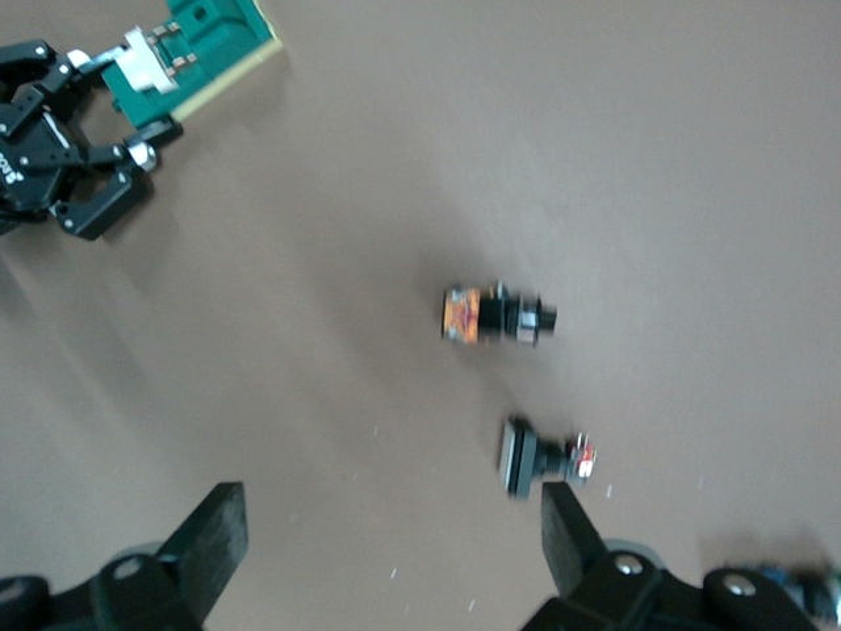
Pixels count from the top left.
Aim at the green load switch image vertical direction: up
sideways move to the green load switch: left 15.8 centimetres
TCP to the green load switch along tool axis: 20.7 centimetres
